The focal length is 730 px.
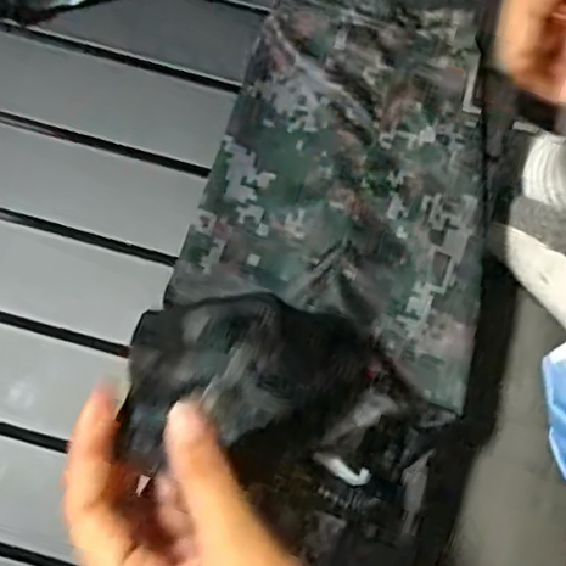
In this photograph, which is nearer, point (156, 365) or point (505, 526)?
point (156, 365)

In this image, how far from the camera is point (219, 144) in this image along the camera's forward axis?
1.493 ft

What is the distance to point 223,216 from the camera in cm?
44.2

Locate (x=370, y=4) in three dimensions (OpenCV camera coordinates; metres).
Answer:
(0.056, -0.175, 0.454)

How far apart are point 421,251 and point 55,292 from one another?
8.43 inches

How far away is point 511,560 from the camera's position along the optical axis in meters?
0.461

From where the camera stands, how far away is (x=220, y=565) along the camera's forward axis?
9.56 inches

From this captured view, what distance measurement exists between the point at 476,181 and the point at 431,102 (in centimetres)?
5.6

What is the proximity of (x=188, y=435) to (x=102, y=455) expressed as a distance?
0.100ft

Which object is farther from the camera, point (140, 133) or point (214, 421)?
point (140, 133)

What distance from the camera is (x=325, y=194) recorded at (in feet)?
1.428

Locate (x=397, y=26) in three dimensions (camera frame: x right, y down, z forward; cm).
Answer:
(7.3, -16.0, 45.0)

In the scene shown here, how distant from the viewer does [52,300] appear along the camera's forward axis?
0.438 metres

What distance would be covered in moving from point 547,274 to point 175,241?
23.9 cm

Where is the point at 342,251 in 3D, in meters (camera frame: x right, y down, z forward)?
(0.036, -0.019, 0.427)

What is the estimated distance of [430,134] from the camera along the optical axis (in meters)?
0.436

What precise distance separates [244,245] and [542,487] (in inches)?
10.16

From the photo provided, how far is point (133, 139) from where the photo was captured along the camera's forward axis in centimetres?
46.2

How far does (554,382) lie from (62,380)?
0.295 meters

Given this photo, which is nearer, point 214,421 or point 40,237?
point 214,421

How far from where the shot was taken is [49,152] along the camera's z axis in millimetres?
464
